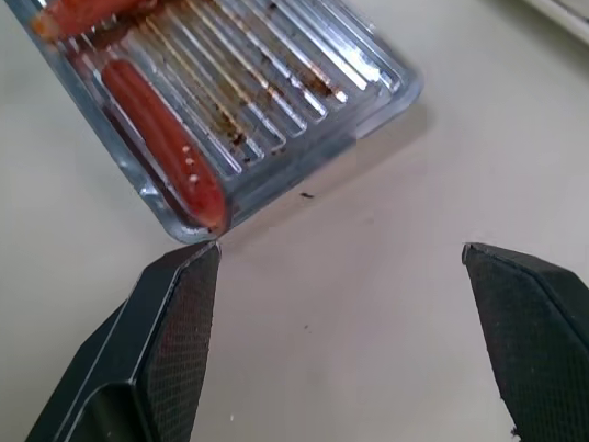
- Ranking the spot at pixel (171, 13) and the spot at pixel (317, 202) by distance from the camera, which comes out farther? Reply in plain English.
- The more distant is the spot at pixel (171, 13).
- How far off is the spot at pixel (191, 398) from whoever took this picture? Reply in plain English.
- Its depth is about 7 centimeters.
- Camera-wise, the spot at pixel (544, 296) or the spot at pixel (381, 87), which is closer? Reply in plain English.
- The spot at pixel (544, 296) is in front.
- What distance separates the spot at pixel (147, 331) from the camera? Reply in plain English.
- The camera is 6 centimeters from the spot at pixel (147, 331).
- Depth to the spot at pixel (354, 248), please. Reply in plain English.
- About 19 centimeters.
